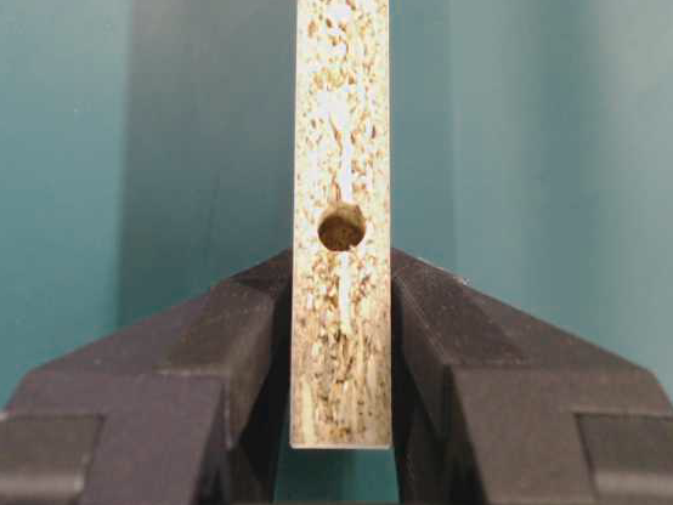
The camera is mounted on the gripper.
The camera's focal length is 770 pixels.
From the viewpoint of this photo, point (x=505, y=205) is 170 millimeters away.
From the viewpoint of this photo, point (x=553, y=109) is 174 millimeters away.
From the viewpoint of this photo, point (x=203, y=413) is 81 millimeters away.
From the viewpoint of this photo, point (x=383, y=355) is 121 millimeters away.
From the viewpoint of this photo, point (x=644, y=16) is 178 millimeters away.
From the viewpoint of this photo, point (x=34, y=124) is 171 millimeters away.
